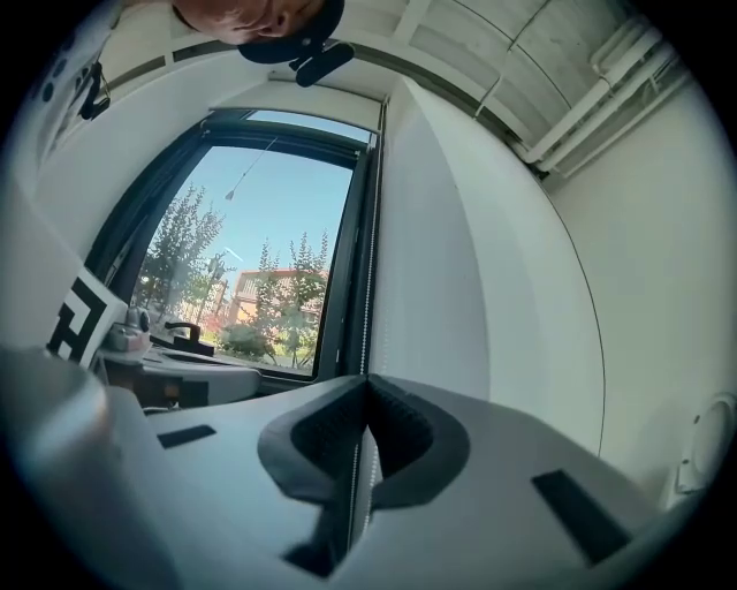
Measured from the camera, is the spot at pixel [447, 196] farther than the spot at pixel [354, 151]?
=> no
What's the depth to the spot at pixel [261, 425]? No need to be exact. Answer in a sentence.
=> The depth is 5cm.
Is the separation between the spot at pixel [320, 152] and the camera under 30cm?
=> no
